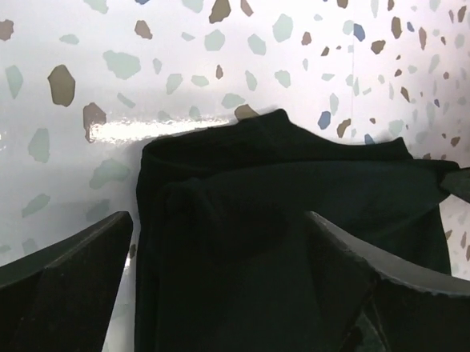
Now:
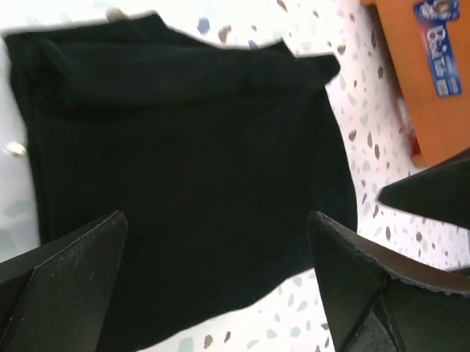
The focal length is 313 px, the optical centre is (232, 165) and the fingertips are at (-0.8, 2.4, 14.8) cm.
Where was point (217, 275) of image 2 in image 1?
out of view
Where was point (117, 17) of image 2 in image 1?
[246, 114]
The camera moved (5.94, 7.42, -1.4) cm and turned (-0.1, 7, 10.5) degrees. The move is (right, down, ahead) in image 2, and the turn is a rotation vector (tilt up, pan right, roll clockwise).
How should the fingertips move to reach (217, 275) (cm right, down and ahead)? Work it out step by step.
In image 1: out of view, so can't triangulate
Depth by eye ≈ 24.8 cm
Right of the camera = (x − centre x) × depth ÷ focal length = (217 − 232) × 24.8 ÷ 313 = -1.2 cm
Down from the camera = (y − centre y) × depth ÷ focal length = (275 − 165) × 24.8 ÷ 313 = 8.7 cm
Offset = (right, down, depth) − fingertips = (-1.2, 8.7, 24.8) − (-0.8, 2.4, 14.8) = (-0.4, 6.3, 10.0) cm
Between the fingers? no
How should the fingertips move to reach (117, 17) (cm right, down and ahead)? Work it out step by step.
In image 1: (246, 114)
Lens distortion: small
With the camera's turn undone = (246, 114) rotated by (0.1, -7, -10.5) degrees = (198, 115)
Disparity in y = 115 − 17 = 98 px
Pixels from centre = 115 − 165 = -50 px
Depth = (focal length × move down − pixels from centre × move ahead) ÷ disparity = (313 × 7.42 − (-50) × (-1.4)) ÷ 98 = (2322.46 − 70) ÷ 98 = 2252.46 ÷ 98 = 23.0 cm
Right of the camera ≈ -8.6 cm
Down from the camera ≈ -11.1 cm
Offset = (right, down, depth) − fingertips = (-8.6, -11.1, 23.0) − (-0.8, 2.4, 14.8) = (-7.8, -13.5, 8.2) cm
Between the fingers? no
